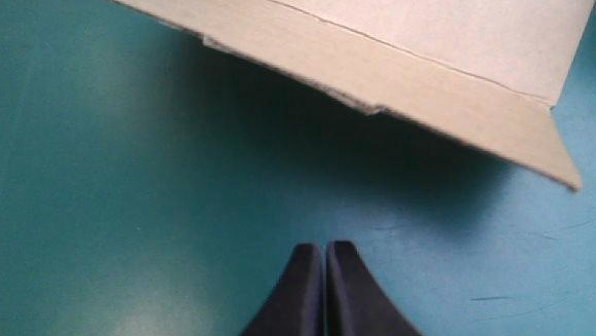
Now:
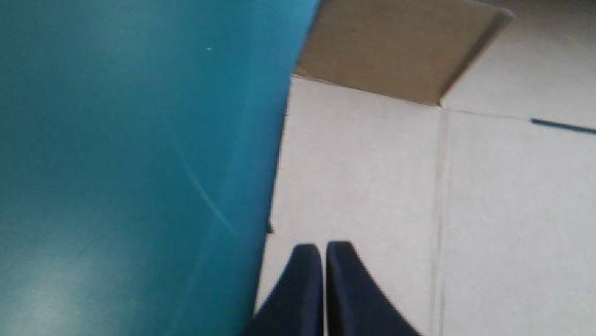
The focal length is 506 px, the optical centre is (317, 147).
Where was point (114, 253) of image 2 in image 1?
out of view
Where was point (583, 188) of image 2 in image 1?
out of view
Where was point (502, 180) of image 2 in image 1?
out of view
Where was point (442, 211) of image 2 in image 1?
out of view
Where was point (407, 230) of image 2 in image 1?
out of view
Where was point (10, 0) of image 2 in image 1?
out of view
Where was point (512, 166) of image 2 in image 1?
out of view
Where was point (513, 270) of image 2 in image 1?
out of view
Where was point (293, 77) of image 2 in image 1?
out of view
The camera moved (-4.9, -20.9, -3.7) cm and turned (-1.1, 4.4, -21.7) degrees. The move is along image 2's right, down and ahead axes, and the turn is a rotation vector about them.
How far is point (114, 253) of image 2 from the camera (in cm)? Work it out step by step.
Same point in image 1: out of view, so can't triangulate
Estimated depth ≈ 28.9 cm
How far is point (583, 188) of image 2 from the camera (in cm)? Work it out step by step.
Same point in image 1: out of view, so can't triangulate
Estimated depth ≈ 32.3 cm
